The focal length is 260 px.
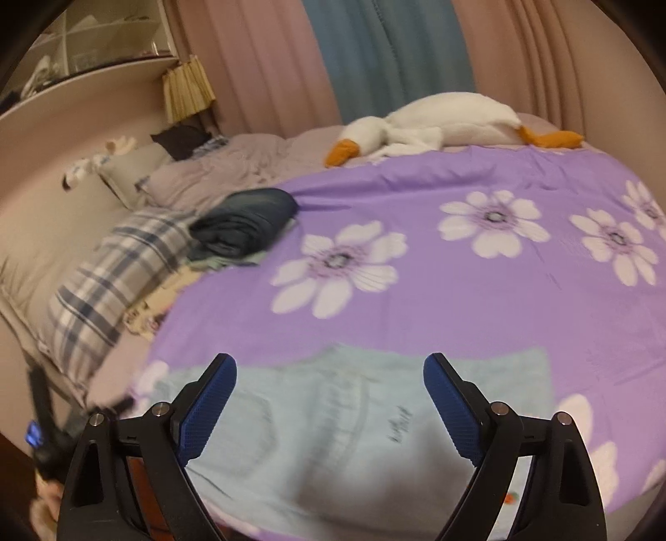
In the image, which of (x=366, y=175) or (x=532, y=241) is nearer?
(x=532, y=241)

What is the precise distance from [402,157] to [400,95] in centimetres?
76.5

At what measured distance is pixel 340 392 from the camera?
9.80 inches

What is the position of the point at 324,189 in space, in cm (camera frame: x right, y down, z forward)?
(-2.0, -23.9, 60.9)

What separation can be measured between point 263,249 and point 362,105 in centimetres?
105.9

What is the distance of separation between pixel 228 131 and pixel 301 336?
154.9cm

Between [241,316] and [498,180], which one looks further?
[498,180]

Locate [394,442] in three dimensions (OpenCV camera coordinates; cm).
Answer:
(5.5, 14.0, 19.4)

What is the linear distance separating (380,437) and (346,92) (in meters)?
1.44

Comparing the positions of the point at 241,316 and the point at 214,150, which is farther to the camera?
the point at 214,150

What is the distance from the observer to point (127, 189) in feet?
2.62

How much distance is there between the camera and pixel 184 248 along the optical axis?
66.9 cm

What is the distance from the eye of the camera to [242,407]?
9.55 inches

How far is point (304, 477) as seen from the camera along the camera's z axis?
18.5cm

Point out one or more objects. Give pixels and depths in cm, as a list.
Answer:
- fabric [398, 425]: 20.7 cm

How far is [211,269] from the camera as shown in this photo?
0.55 m

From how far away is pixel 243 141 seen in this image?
44.69 inches

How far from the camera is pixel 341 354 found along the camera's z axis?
278 mm
